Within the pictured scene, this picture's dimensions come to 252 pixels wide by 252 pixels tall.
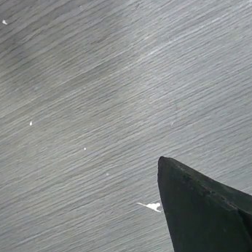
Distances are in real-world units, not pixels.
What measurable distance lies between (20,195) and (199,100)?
16.0 centimetres

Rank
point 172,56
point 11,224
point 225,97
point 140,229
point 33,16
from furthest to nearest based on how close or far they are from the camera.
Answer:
point 140,229
point 11,224
point 225,97
point 172,56
point 33,16

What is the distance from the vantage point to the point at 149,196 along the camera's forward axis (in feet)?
0.899

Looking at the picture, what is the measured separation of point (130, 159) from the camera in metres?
0.254

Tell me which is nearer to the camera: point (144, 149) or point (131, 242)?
point (144, 149)

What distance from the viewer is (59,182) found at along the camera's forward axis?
0.252 m

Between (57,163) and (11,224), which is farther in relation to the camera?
(11,224)

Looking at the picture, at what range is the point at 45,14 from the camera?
0.193 metres

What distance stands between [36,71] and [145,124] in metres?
0.089

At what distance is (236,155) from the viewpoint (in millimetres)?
269

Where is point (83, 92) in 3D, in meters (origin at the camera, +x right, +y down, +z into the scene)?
(-0.031, -0.024, 0.221)

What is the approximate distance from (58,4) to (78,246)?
211 millimetres

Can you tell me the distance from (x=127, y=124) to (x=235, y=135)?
3.34 inches

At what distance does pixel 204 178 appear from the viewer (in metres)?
0.117

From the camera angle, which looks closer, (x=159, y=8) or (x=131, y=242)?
(x=159, y=8)

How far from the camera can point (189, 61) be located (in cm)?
22.5

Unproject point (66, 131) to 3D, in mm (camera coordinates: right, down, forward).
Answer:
(-45, 4, 233)

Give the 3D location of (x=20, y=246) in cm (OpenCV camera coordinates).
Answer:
(-9.7, 11.1, 27.7)

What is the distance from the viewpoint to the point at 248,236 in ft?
0.266

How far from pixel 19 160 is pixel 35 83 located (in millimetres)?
65

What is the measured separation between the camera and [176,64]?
8.85 inches

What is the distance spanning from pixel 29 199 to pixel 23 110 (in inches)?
3.25

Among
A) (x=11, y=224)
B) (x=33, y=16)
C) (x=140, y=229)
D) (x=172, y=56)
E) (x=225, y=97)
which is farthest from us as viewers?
(x=140, y=229)
